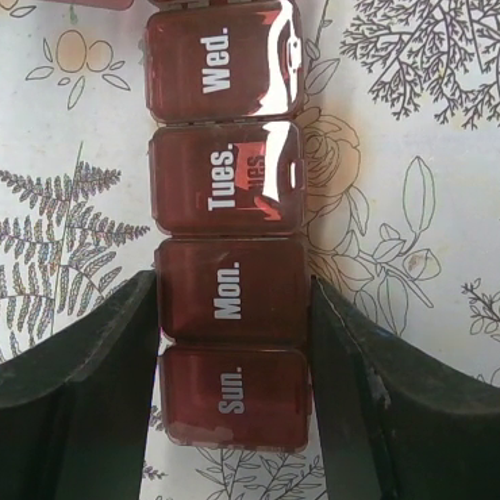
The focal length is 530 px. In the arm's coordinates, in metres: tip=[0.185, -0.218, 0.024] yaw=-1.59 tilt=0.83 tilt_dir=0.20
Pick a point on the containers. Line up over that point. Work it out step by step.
Containers: pixel (223, 187)
Where the gripper would land: (234, 287)
Gap right in the image ≈ 0.001 m
Gap up in the image ≈ 0.028 m
Image right, in the arm's axes = (cos(yaw), sin(yaw)) = (cos(-1.59), sin(-1.59)) = (-0.019, -1.000)
Image up, in the arm's axes = (-sin(yaw), cos(yaw)) = (1.000, -0.019)
Move = gap right × image right + gap up × image up = 0.001 × (-0.019, -1.000) + 0.028 × (1.000, -0.019) = (0.028, -0.002) m
Goal = tip + move = (0.185, -0.218) + (0.028, -0.002) = (0.213, -0.220) m
Length of the move = √(0.028² + (-0.002)²) = 0.028 m
Lined up already (within 0.02 m)? 0.028 ≥ 0.02, so no
